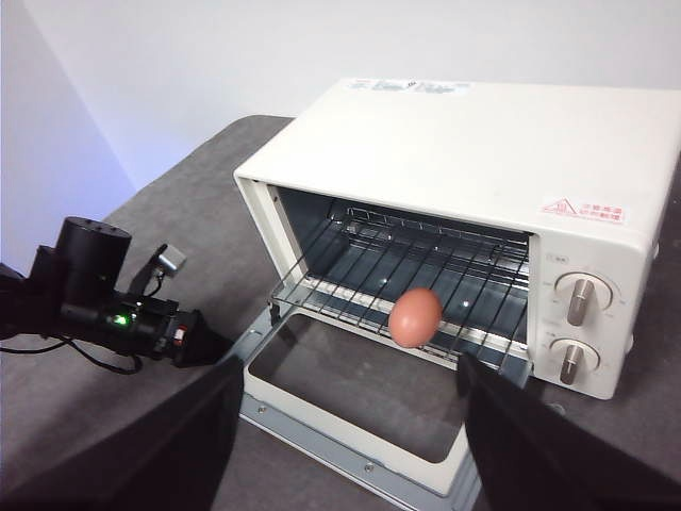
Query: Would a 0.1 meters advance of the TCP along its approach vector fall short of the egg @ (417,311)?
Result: Yes
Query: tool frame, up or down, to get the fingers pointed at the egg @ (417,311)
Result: It's down.
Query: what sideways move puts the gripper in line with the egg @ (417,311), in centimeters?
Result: Probably 6.2 centimeters right.
